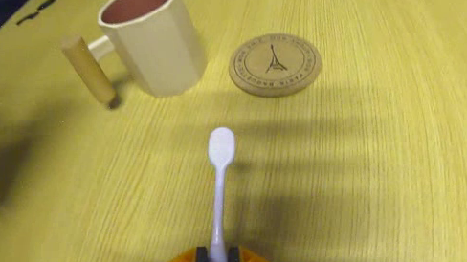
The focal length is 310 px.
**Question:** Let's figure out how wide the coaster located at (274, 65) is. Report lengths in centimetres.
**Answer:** 9.0 centimetres

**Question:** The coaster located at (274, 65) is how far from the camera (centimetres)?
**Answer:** 29.3 centimetres

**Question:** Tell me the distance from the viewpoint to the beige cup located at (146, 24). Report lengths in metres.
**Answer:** 0.241 metres

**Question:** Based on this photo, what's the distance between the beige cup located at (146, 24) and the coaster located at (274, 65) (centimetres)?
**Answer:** 13.0 centimetres

